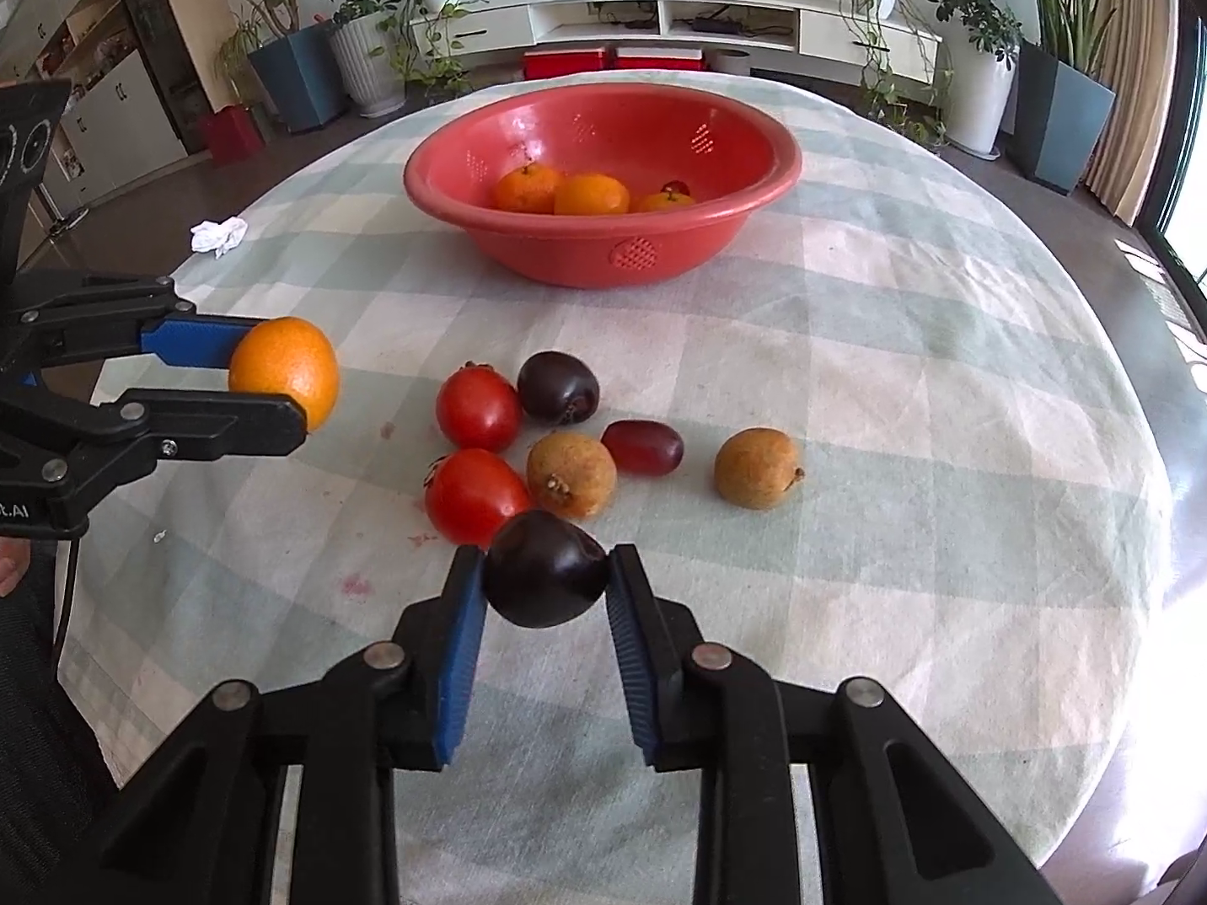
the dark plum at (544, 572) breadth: 2.7cm.
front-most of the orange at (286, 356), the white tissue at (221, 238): The orange.
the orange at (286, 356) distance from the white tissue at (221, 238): 29.8cm.
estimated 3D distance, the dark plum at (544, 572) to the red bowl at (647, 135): 28.4cm.
